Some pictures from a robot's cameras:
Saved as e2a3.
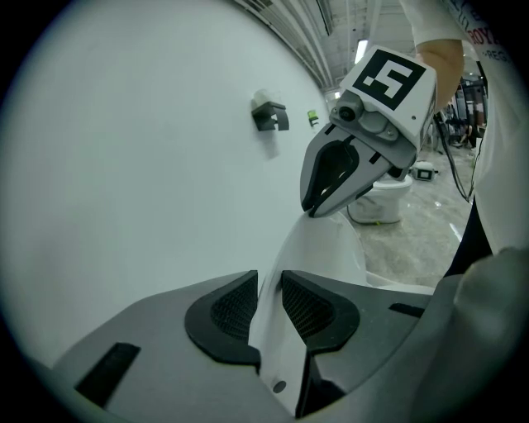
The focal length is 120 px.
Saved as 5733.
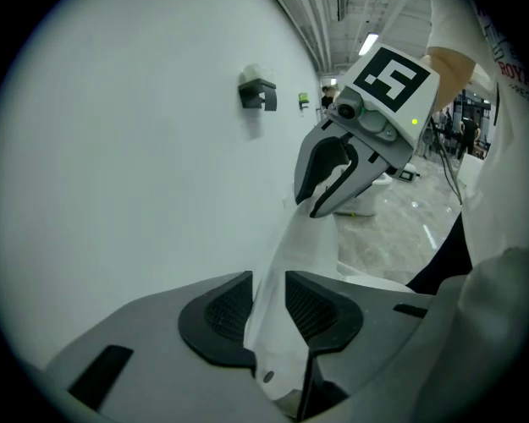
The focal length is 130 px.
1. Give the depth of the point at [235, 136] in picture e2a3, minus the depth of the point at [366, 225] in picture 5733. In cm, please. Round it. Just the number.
-59
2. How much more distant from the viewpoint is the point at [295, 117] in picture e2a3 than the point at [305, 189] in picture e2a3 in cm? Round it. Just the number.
78
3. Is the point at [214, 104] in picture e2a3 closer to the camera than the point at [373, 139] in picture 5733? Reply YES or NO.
NO
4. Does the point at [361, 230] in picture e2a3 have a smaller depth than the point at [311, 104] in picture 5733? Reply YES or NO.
YES
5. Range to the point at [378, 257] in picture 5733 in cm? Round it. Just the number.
76
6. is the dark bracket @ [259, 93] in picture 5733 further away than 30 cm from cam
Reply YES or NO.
YES
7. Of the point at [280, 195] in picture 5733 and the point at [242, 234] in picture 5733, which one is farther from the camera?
point at [280, 195] in picture 5733
